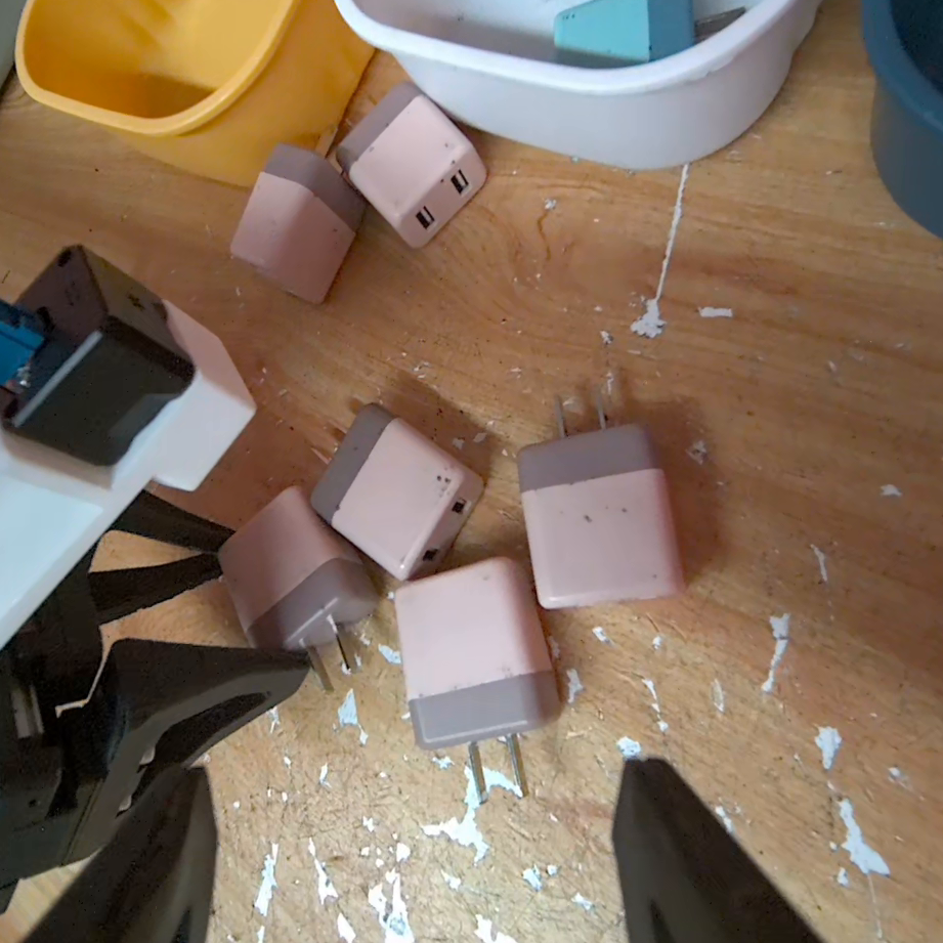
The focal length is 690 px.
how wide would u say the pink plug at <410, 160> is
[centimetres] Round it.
5 cm.
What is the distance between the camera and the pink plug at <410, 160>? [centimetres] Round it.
26 cm.
